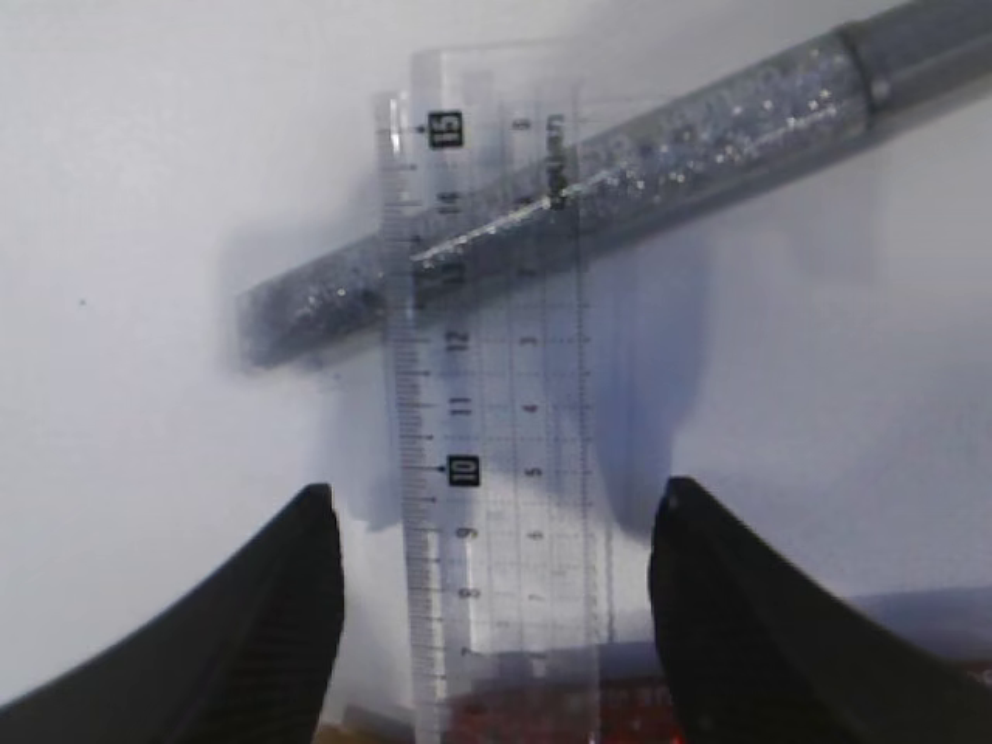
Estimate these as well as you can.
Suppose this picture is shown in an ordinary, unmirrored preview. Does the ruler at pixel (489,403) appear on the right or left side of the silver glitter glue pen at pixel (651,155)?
Left.
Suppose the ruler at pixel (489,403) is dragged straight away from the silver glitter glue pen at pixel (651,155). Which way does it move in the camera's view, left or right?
Left.
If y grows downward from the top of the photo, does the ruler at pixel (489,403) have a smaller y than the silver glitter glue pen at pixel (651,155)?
No.
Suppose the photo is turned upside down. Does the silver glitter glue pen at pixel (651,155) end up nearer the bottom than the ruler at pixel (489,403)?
Yes.
